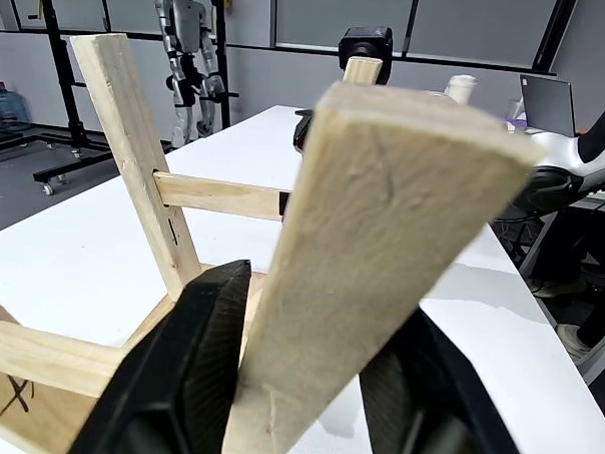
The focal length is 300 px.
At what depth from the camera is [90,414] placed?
49mm

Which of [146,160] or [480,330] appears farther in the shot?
[480,330]

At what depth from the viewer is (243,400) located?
0.254 feet

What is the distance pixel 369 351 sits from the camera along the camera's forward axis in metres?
0.06

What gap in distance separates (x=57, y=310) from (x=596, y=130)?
1.934 ft

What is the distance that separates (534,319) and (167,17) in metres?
2.11

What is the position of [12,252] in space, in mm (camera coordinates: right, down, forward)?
(-357, 31, 375)

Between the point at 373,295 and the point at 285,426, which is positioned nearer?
the point at 373,295

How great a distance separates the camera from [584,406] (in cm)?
24.9

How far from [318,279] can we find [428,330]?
0.090 ft

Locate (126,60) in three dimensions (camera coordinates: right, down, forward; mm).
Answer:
(-114, -108, 206)

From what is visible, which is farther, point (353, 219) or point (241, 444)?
point (241, 444)

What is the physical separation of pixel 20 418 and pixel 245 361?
24.8 cm

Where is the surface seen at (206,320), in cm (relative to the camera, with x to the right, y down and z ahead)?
(-2.0, 1.9, 6.2)

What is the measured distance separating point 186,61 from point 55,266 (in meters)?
1.88

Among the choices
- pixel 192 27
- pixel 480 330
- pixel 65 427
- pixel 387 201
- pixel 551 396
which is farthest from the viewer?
pixel 192 27

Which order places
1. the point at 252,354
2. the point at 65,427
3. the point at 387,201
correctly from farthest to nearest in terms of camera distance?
the point at 65,427
the point at 252,354
the point at 387,201

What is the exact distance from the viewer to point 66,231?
1.391ft

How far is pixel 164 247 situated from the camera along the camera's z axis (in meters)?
0.26

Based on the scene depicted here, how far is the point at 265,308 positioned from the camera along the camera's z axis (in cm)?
6.2

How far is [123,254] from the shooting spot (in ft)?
1.28

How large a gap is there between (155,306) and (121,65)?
222mm

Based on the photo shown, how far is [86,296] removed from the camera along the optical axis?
0.32 metres
